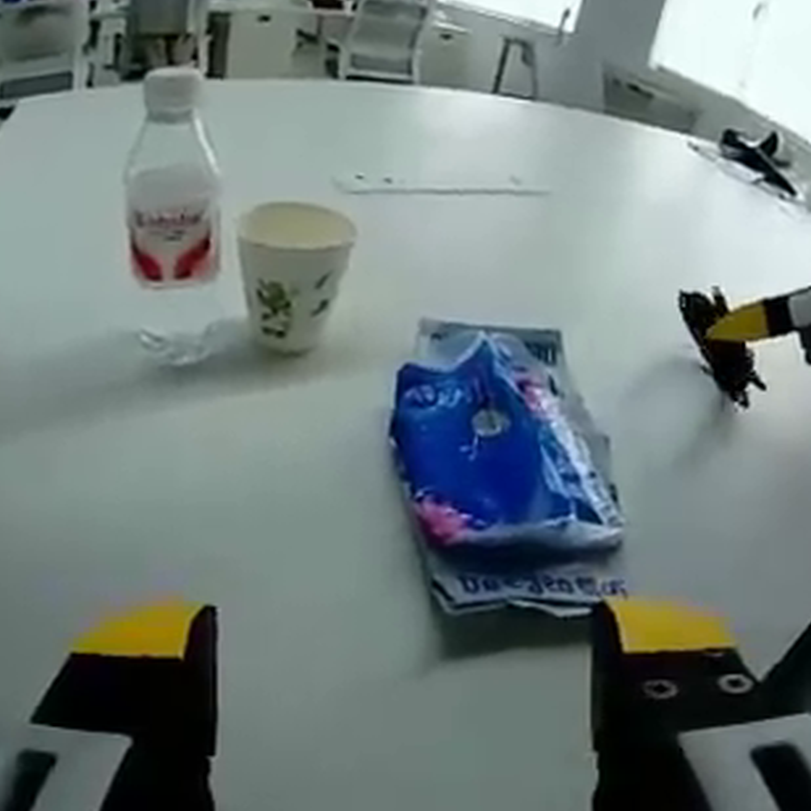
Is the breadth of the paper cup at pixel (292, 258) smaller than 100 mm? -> Yep
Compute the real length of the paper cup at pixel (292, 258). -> Approximately 98 mm
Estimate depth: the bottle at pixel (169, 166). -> Approximately 249 mm
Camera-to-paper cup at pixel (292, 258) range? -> Approximately 303 mm
